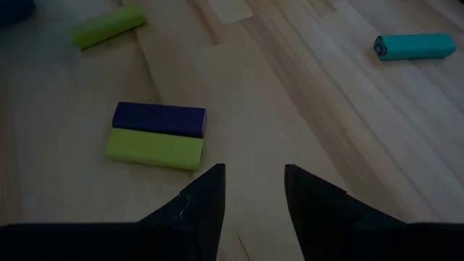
If the camera rolled a half turn around its lens axis, which side of the image would the cyan block at <415, 47> be on, right or left?
A) left B) right

A

If this photo were rotated 90 degrees counterclockwise, would the yellow-green block at <154, 148> end up above or below the cyan block at <415, 47>?
A) below B) above

A

If the image were mistakenly rotated a full 360 degrees, which side of centre would the yellow-green block at <154, 148> land on, right or left?
A) right B) left

B

